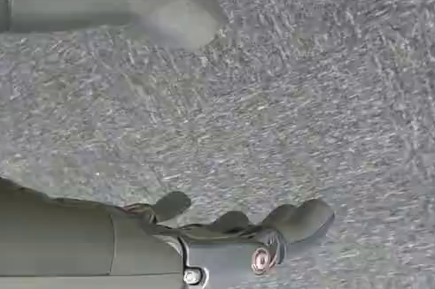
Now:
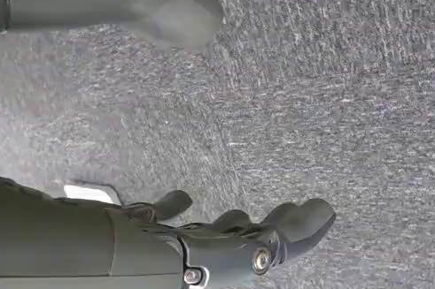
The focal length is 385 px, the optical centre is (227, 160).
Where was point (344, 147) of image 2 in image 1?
[271, 151]
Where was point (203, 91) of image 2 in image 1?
[127, 133]
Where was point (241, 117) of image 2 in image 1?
[170, 149]
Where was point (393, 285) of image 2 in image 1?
[352, 274]
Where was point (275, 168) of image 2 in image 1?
[213, 191]
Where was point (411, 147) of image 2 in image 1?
[329, 135]
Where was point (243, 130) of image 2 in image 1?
[174, 161]
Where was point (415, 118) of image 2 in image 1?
[324, 109]
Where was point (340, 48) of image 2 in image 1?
[243, 61]
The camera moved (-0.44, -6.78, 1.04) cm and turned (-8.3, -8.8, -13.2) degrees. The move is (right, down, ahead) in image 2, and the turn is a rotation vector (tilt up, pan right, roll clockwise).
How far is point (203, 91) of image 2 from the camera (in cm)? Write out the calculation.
Same point in image 1: (127, 133)
Lens distortion: small
With the camera's turn undone = (127, 133) rotated by (8.3, 8.8, 13.2) degrees = (201, 62)
Shift in y = 62 − 91 = -29 px
Pixels from centre = 62 − 160 = -98 px
Depth = (focal length × move down − pixels from centre × move ahead) ÷ shift = (385 × (-6.78) − (-98) × 1.04) ÷ (-29) = (-2610.3 − (-101.92)) ÷ (-29) = -2508.38 ÷ (-29) = 86.5 cm
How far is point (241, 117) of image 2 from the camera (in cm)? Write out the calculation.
Same point in image 1: (170, 149)
Lens distortion: small
With the camera's turn undone = (170, 149) rotated by (8.3, 8.8, 13.2) degrees = (239, 87)
Shift in y = 87 − 117 = -30 px
Pixels from centre = 87 − 160 = -73 px
Depth = (focal length × move down − pixels from centre × move ahead) ÷ shift = (385 × (-6.78) − (-73) × 1.04) ÷ (-30) = (-2610.3 − (-75.92)) ÷ (-30) = -2534.38 ÷ (-30) = 84.5 cm
